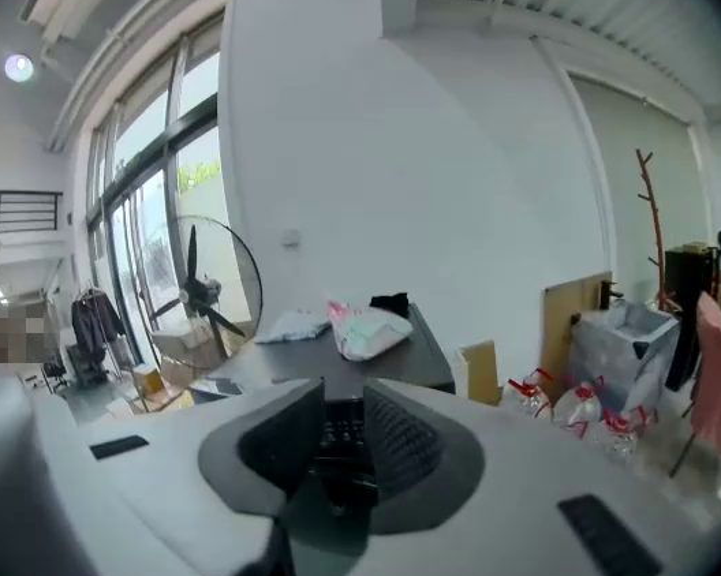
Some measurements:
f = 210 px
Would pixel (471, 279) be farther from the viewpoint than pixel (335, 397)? Yes
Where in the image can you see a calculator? I don't see the calculator anywhere in the frame.
